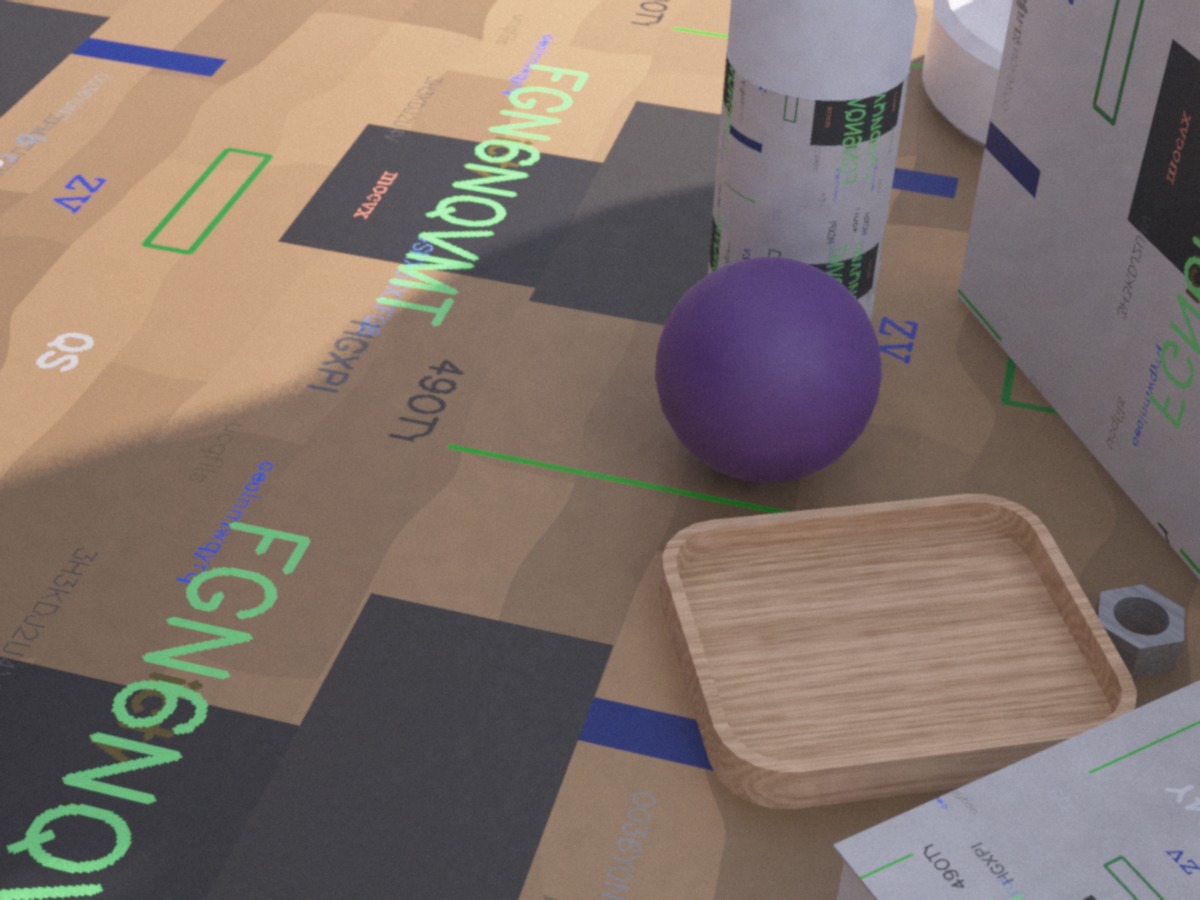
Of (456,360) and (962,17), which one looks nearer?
(456,360)

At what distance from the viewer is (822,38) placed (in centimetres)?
44.9

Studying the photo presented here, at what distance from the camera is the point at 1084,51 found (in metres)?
0.453

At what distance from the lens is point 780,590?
435 mm

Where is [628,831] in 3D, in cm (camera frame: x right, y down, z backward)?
(0.6, 7.9, -38.1)

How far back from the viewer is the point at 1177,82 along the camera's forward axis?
0.419 meters

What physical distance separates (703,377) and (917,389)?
9.1cm

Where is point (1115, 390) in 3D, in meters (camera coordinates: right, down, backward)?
(0.132, -0.015, -0.467)

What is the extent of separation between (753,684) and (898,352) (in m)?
0.143

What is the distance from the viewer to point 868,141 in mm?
470

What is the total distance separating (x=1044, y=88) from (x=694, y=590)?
0.533ft

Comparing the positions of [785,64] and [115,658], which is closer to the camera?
[115,658]

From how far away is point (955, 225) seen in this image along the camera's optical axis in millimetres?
572

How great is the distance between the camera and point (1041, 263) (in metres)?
0.491

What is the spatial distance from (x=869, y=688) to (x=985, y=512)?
65 millimetres

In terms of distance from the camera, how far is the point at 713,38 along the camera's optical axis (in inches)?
26.25

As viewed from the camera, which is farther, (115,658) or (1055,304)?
(1055,304)

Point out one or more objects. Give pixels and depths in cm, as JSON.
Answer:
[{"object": "tray", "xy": [883, 647], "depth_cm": 42.1}, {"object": "nut", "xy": [1145, 619], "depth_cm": 43.0}]
